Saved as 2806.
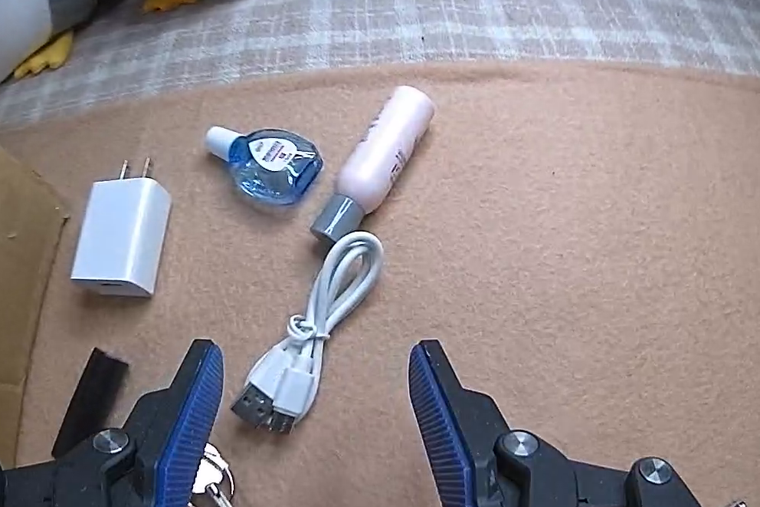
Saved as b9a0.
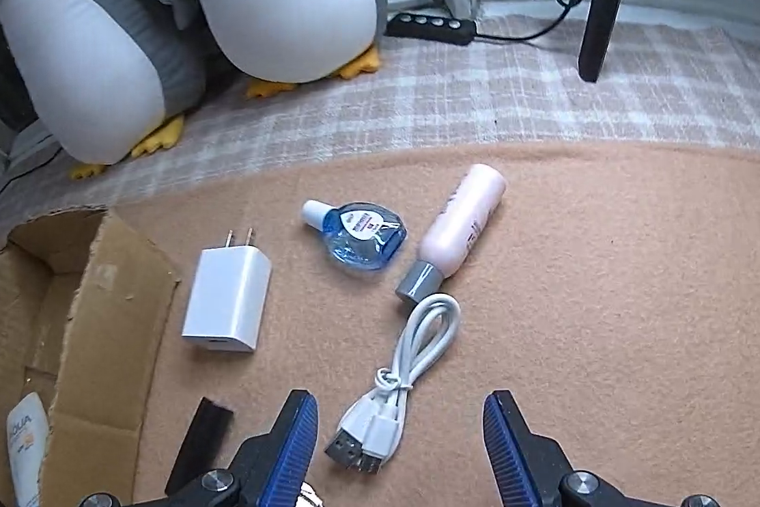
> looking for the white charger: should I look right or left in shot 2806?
Left.
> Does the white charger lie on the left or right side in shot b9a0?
Left.
